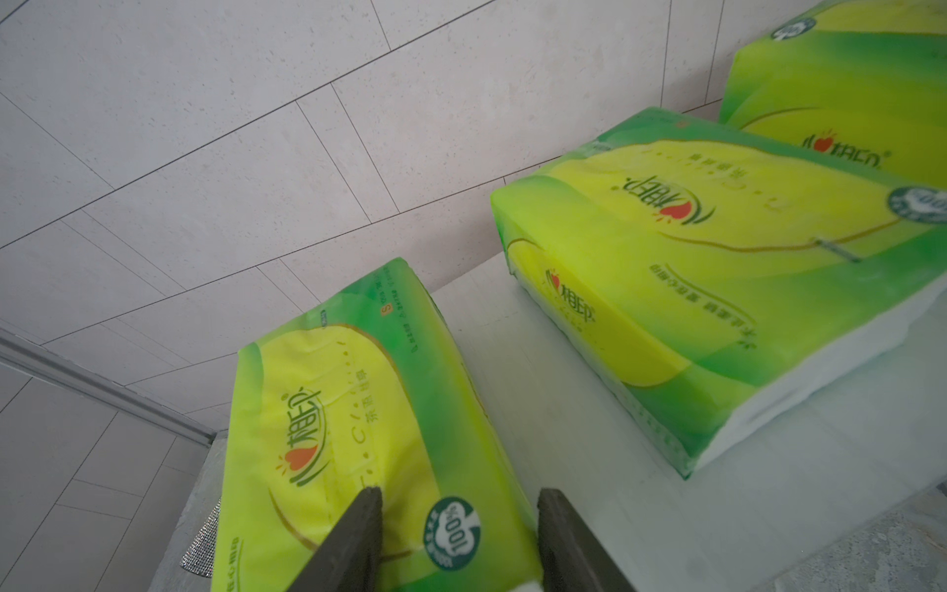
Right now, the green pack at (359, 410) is 4.7 cm from the gripper tips.
